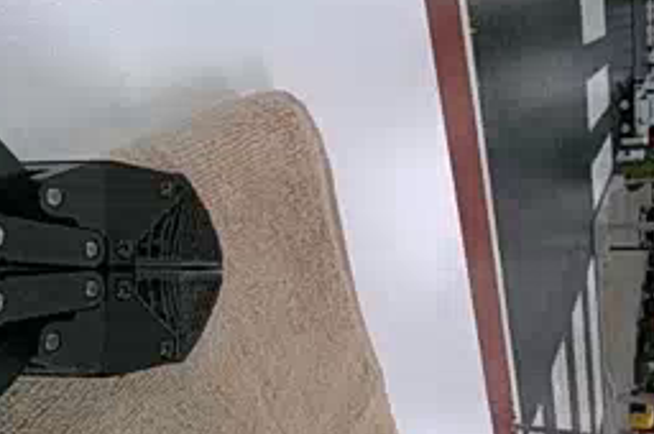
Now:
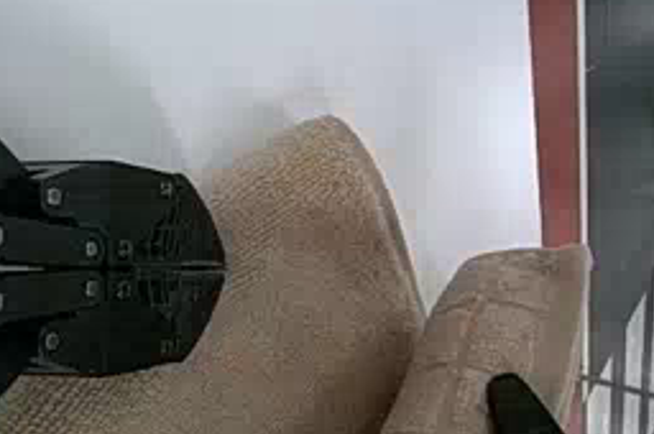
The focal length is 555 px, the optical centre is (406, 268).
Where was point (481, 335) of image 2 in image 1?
moved
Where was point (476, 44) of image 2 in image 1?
[391, 75]
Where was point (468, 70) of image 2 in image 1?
[386, 98]
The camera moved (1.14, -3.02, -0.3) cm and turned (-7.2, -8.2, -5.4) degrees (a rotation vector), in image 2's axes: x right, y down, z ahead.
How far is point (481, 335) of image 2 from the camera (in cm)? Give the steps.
In image 1: it moved, so can't triangulate
Estimated depth ≈ 22.6 cm
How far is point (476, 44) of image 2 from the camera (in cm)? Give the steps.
In image 1: (391, 75)
Lens distortion: small
Without the rotation = (391, 75) rotated by (7.2, 8.2, 5.4) degrees = (495, -6)
Disparity in y = -6 − 44 = -50 px
Pixels from centre = -6 − 268 = -274 px
Depth = (focal length × move down − pixels from centre × move ahead) / disparity = (555 × (-3.02) − (-274) × (-0.3)) / (-50) = (-1676.1 − 82.2) / (-50) = -1758.3 / (-50) = 35.2 cm
